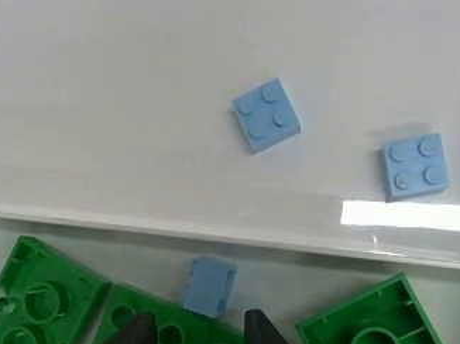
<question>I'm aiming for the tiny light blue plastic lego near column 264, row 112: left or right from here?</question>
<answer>right</answer>
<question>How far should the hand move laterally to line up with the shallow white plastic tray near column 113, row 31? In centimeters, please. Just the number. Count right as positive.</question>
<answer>-3.0</answer>
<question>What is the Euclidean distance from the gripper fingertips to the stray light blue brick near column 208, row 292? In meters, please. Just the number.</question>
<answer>0.016</answer>
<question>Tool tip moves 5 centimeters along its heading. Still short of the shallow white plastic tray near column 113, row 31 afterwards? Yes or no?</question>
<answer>yes</answer>
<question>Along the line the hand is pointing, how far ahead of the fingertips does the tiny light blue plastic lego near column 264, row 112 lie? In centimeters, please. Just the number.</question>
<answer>5.8</answer>
